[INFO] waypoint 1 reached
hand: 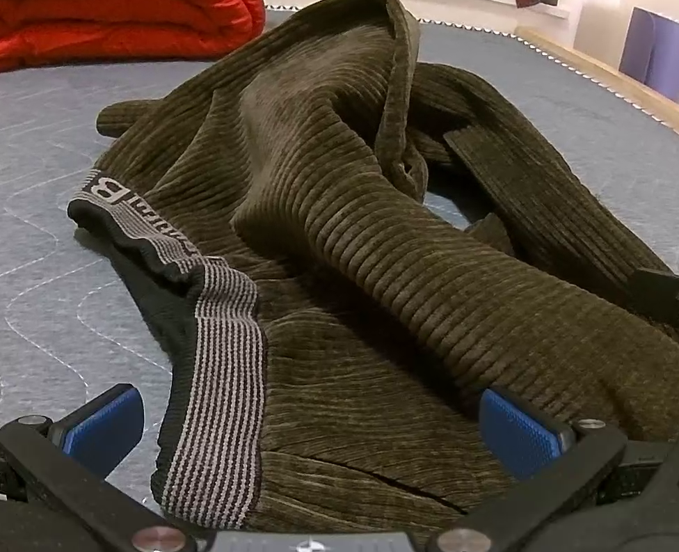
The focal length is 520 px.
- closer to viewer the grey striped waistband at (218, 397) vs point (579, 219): The grey striped waistband at (218, 397)
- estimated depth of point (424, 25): 1305 millimetres
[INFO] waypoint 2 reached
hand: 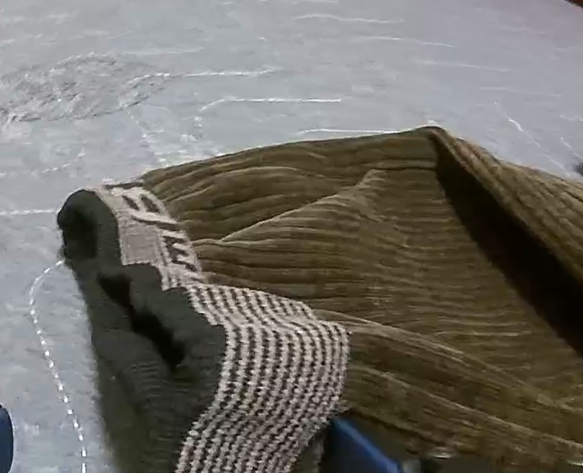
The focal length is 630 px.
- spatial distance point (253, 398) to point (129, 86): 290 millimetres
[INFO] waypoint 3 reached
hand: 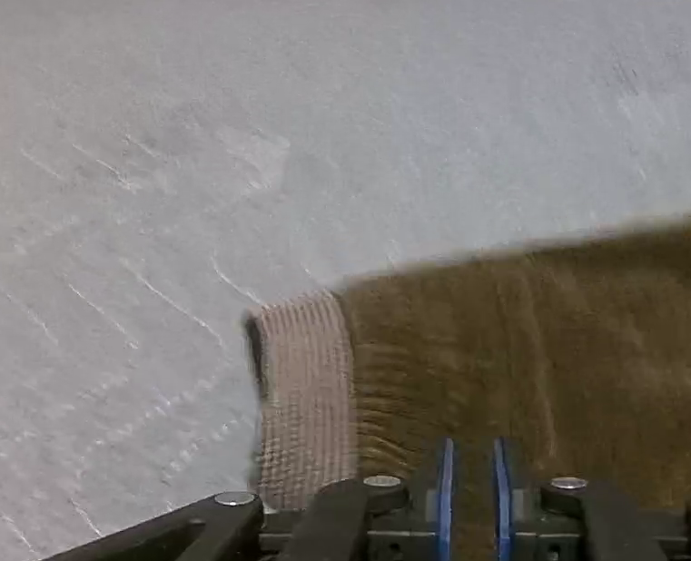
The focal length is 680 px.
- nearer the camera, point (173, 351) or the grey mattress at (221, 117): Point (173, 351)
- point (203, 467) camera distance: 317 millimetres
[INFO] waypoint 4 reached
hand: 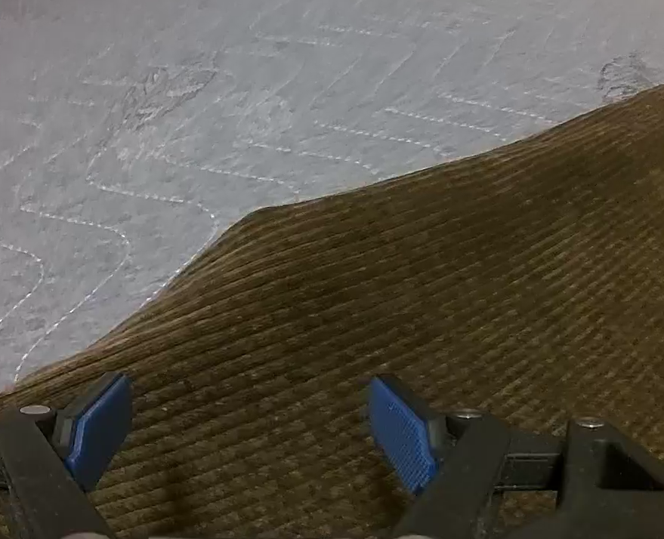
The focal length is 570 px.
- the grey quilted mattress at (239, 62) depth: 441 millimetres
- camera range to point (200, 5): 520 millimetres
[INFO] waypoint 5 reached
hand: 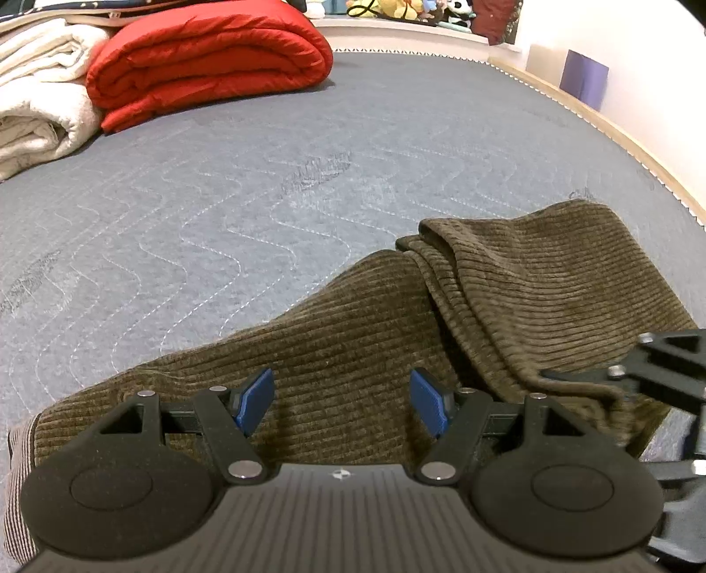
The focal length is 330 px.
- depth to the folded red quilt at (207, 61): 537 millimetres
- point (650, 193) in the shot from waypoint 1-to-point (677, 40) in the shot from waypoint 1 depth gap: 505 millimetres
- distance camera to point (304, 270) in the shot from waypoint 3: 405 millimetres
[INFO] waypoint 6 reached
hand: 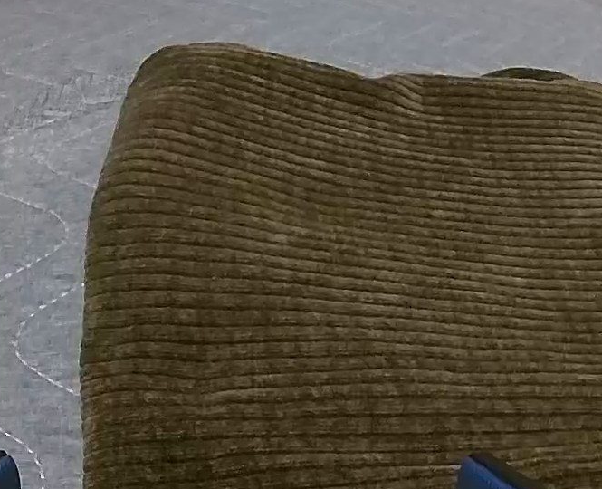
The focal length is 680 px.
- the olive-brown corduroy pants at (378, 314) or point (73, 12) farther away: Point (73, 12)
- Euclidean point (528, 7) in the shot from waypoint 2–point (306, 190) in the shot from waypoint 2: 457 millimetres
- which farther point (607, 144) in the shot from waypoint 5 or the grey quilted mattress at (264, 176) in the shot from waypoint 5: Point (607, 144) in the shot from waypoint 5
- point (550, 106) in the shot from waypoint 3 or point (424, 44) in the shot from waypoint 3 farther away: Point (424, 44) in the shot from waypoint 3
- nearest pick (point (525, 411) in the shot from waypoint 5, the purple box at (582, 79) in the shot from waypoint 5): Point (525, 411) in the shot from waypoint 5
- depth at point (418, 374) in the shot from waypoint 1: 271 millimetres
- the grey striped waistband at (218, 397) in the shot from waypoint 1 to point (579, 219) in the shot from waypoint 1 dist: 274 millimetres
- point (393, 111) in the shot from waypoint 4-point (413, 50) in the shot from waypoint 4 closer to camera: Point (393, 111) in the shot from waypoint 4
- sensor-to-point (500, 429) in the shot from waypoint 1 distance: 120 millimetres
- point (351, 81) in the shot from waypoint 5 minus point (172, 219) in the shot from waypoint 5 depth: 366 millimetres
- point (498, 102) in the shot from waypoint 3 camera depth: 519 millimetres
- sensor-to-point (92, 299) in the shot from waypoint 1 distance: 317 millimetres
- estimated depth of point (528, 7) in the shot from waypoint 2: 615 millimetres
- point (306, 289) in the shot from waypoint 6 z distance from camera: 248 millimetres
